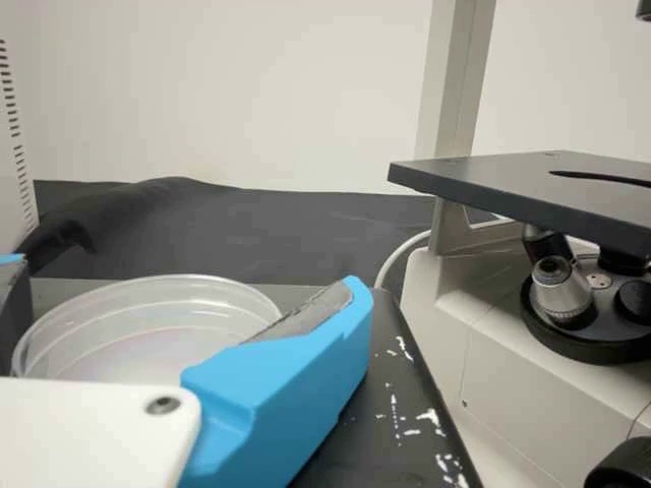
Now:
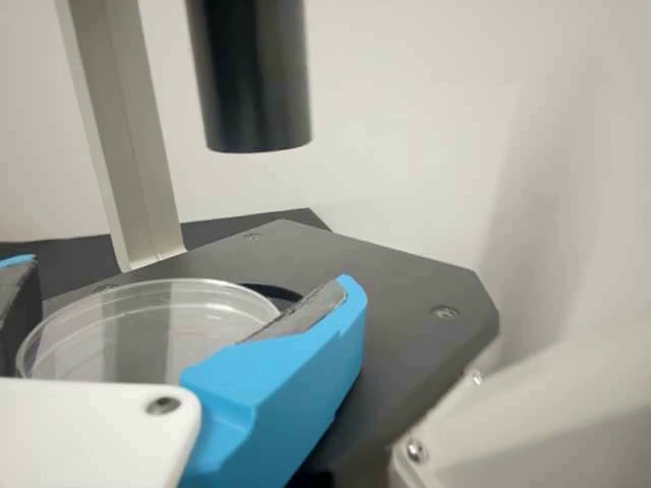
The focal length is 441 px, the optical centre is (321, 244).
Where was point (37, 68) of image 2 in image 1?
out of view
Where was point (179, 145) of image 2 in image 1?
[378, 79]
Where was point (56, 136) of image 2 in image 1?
[273, 52]
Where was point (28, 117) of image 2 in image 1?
[255, 30]
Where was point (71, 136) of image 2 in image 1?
[286, 54]
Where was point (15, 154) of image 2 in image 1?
[235, 63]
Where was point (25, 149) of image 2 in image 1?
[244, 61]
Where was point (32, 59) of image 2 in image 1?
out of view
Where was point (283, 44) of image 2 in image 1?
out of view
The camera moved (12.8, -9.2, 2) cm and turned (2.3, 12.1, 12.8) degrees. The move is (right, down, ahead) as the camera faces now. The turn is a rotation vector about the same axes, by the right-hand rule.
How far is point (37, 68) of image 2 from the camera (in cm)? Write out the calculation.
Same point in image 1: out of view, so can't triangulate
Depth by eye ≈ 74.7 cm
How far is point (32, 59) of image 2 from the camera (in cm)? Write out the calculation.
Same point in image 1: out of view, so can't triangulate
Depth by eye ≈ 74.0 cm
